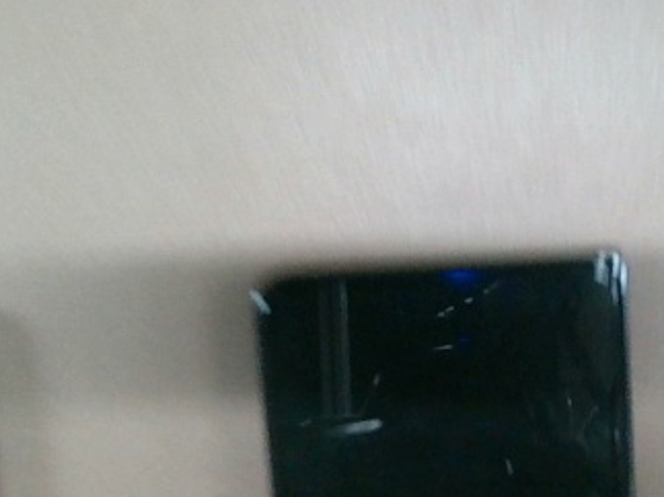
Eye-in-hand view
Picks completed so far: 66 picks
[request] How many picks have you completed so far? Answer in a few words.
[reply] 66 picks
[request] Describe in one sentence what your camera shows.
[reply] A blurry view of a glossy black object with a flat, reflective face and rounded corners, set against a plain pale beige surface.
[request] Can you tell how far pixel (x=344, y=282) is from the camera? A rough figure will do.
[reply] 157 mm
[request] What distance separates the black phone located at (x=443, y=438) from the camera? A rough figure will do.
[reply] 154 mm
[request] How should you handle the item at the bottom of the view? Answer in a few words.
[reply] Grip its edges gently
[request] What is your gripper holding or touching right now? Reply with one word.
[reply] Nothing
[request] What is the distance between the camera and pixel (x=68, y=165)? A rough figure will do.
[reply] 176 mm
